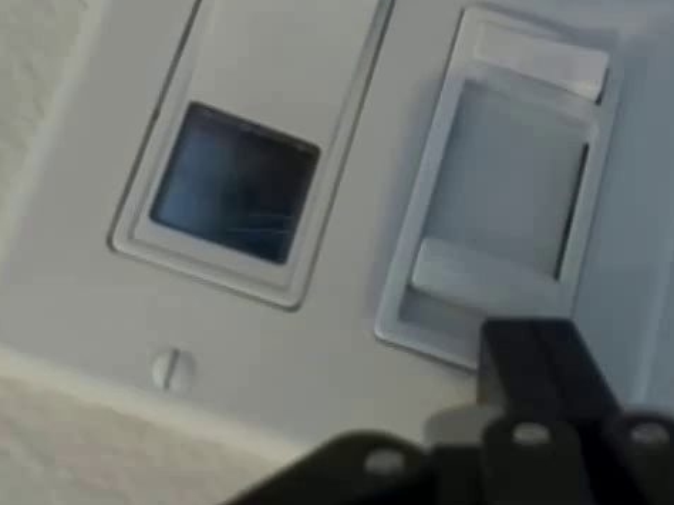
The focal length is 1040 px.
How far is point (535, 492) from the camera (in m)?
0.113
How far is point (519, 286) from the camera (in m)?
0.183
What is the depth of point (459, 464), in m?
0.130
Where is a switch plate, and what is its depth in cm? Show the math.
Pixel: (378, 175)
Edges: (68, 68), (657, 298)
Apparent span = sqrt((657 - 68)^2 + (298 - 68)^2) = 632 px
True span: about 11.3 cm
Distance from the camera = focal length * true span / apparent span = 1040 * 11.3 / 632 = 18.6 cm
